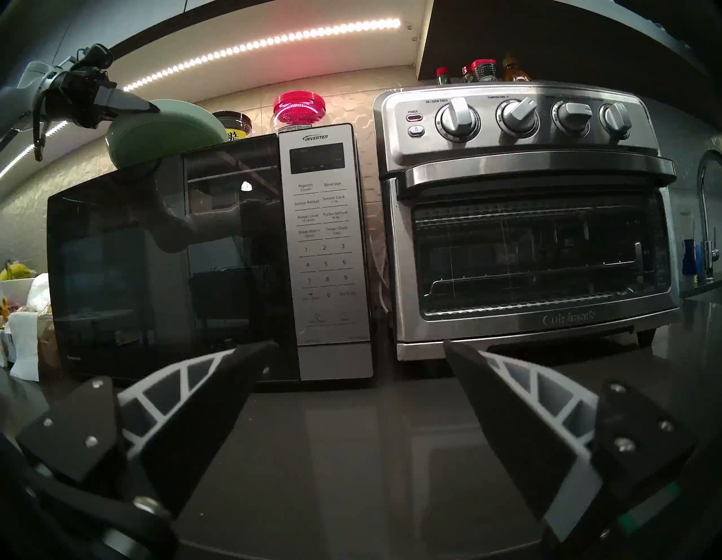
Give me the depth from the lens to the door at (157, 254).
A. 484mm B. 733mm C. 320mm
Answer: C. 320mm
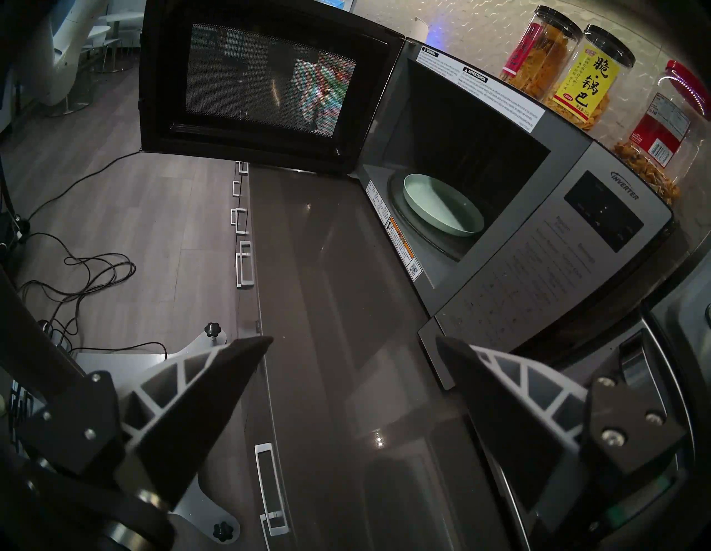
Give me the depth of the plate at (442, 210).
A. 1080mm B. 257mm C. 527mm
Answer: C. 527mm
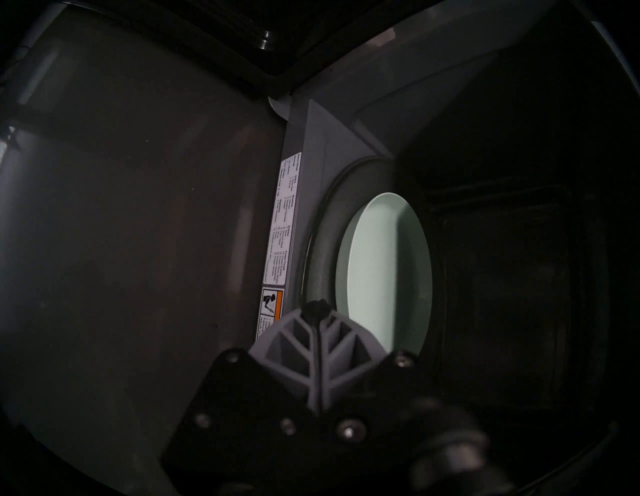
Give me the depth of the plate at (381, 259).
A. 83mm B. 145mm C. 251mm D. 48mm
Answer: C. 251mm
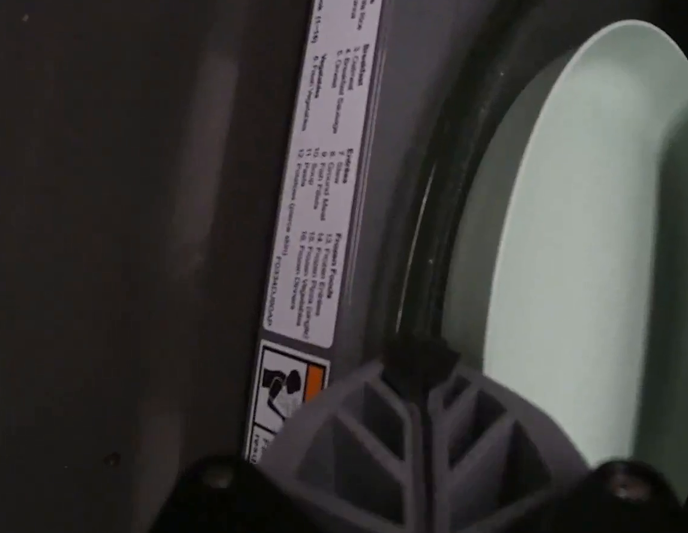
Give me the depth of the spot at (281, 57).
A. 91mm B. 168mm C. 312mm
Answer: B. 168mm
